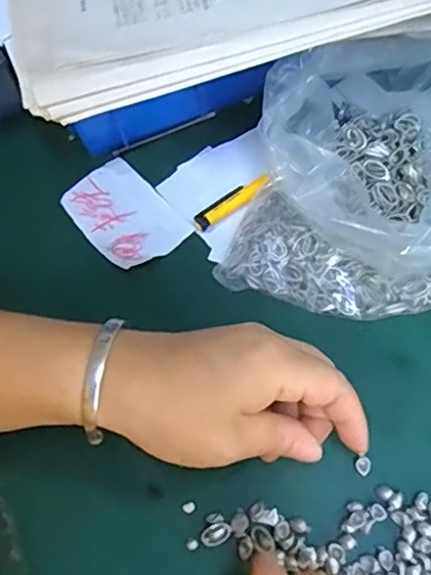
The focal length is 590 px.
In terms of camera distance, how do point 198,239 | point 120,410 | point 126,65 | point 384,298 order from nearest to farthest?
point 120,410
point 126,65
point 384,298
point 198,239

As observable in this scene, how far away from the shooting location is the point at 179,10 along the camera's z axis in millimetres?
304

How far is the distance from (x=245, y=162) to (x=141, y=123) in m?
0.073

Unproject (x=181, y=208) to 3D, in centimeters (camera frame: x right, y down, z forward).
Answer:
(-2.1, -5.1, 38.0)

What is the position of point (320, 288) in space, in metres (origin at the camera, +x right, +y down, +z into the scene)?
(0.063, 0.000, 0.346)

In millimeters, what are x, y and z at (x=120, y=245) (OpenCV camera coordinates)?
(-58, -27, 372)

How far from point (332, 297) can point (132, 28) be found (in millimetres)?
183

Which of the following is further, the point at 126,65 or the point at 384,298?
the point at 384,298

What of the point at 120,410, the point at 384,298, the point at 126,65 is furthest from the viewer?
the point at 384,298

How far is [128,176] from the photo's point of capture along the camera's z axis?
390mm

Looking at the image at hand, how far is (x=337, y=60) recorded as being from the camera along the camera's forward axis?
13.59 inches

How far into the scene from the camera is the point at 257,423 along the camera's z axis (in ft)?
0.865

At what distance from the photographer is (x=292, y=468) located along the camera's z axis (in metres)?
0.322

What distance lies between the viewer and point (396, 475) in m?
0.313

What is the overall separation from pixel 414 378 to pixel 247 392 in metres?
0.130

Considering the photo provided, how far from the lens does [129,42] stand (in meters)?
0.299

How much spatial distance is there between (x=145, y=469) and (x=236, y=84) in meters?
0.251

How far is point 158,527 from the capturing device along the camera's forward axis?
31.7 cm

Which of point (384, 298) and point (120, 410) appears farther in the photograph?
point (384, 298)

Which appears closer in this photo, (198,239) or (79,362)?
(79,362)

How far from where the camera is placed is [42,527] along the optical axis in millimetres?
321

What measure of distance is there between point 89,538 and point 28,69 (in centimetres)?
24.3

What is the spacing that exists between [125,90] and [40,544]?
0.776ft
